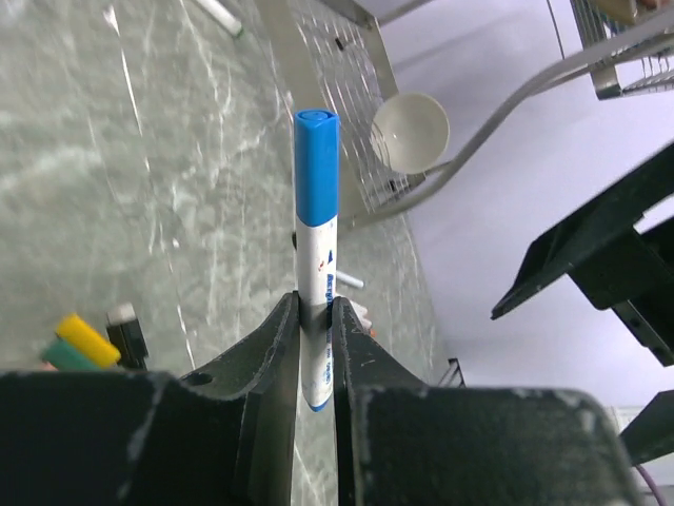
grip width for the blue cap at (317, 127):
1 cm
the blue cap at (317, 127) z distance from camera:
10 cm
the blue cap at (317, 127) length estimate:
3 cm
